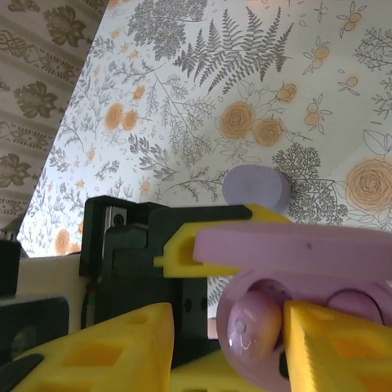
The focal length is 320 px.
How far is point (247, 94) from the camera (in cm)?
32.2
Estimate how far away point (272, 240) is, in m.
0.071
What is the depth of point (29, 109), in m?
0.574
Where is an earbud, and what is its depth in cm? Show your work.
Position in the image: (246, 331)
Endpoints: (247, 361), (261, 292)
Apparent size = sqrt((261 - 247)^2 + (361 - 292)^2) = 70 px
True size: about 1.9 cm
Distance from the camera = focal length * true size / apparent size = 320 * 1.9 / 70 = 8.7 cm
